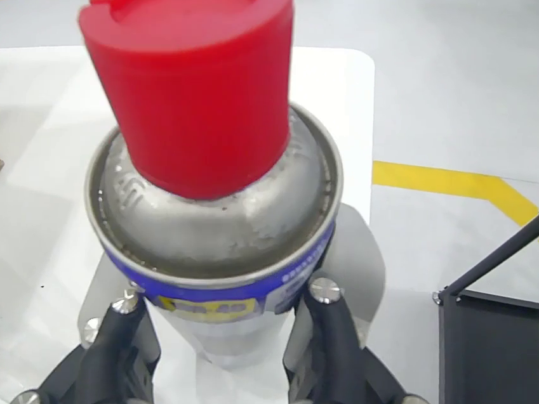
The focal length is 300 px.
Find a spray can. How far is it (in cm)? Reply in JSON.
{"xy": [212, 194], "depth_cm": 6.4}
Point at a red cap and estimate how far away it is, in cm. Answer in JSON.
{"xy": [187, 42], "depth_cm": 4.1}
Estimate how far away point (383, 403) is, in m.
0.07
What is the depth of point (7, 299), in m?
0.24
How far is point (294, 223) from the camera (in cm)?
7.0
